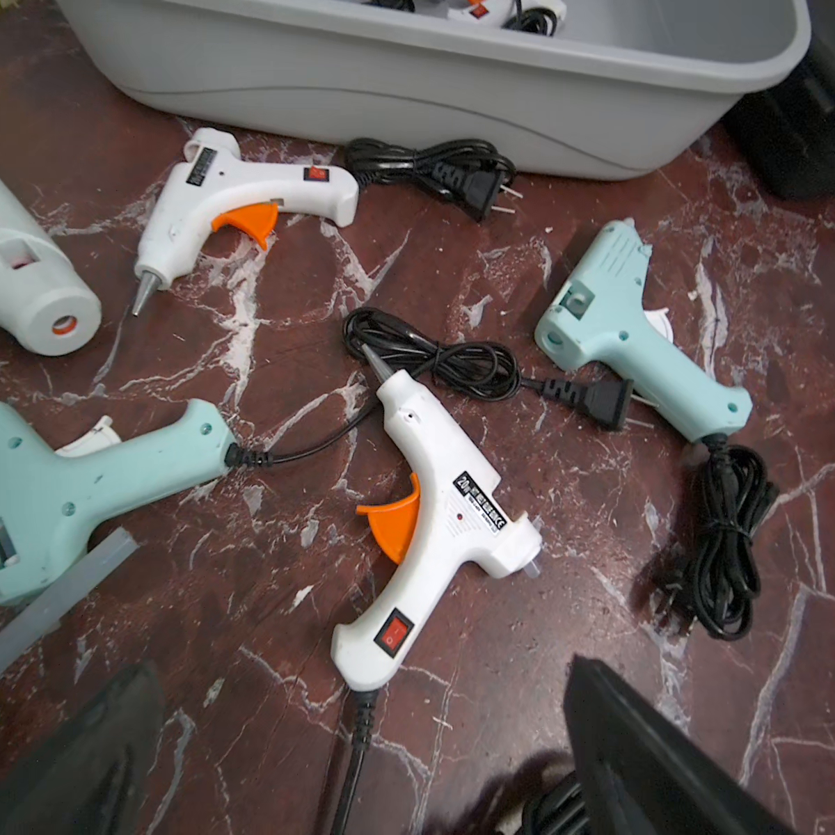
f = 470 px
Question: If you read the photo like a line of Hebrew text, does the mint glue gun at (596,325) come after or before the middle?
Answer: Before

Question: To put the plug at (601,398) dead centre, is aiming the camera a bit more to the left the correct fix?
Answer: No

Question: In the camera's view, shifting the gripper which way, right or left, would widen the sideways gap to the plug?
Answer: Left

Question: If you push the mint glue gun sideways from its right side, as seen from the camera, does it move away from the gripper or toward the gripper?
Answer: Toward the gripper

